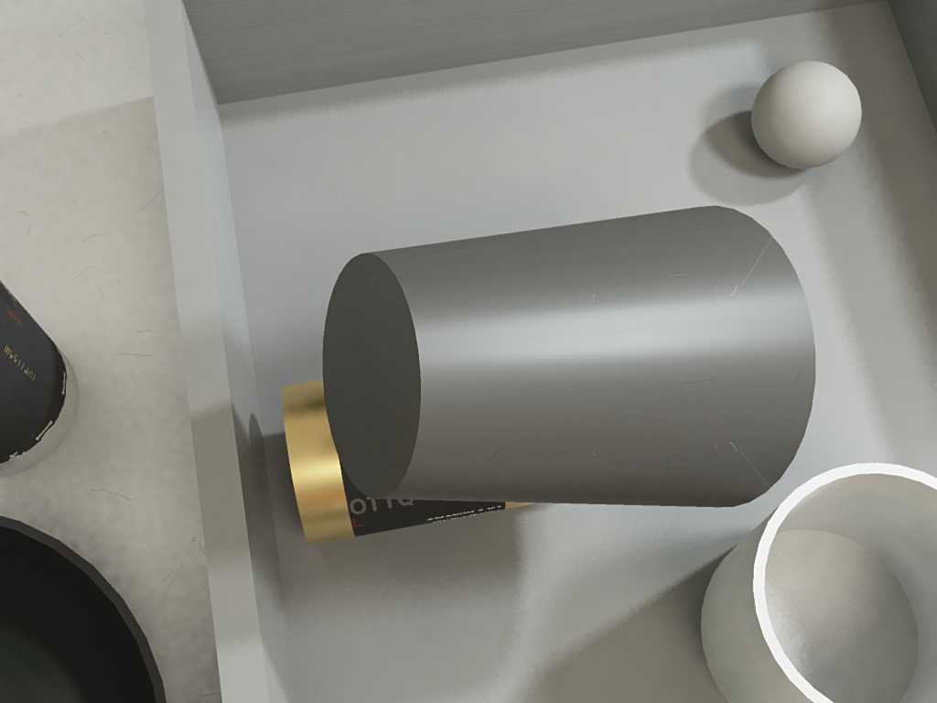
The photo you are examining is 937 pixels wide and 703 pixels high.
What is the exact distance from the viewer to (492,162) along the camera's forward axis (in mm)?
475

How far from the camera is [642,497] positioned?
0.330 meters

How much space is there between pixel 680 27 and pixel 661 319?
0.226 metres

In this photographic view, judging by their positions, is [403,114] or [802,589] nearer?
[802,589]

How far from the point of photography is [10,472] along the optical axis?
0.431m

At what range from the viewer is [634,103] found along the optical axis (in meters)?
0.485

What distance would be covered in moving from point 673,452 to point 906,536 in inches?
4.68

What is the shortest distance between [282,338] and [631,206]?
0.142 m

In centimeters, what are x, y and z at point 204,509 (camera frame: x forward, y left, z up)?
(35.3, 7.6, -4.5)

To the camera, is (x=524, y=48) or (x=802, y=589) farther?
(x=524, y=48)

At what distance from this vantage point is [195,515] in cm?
42.9

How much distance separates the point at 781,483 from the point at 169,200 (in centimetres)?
23.0

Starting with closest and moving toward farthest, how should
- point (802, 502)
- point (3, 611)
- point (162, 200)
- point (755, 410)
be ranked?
point (755, 410), point (802, 502), point (3, 611), point (162, 200)

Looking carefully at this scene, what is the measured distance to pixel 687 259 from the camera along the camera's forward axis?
0.319 m

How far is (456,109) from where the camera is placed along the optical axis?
0.484m

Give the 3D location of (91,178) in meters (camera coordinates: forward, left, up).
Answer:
(0.475, 0.146, 0.067)

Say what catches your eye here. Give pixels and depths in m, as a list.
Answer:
- cup (574,364): 0.297 m

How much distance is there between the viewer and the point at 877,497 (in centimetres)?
37.4
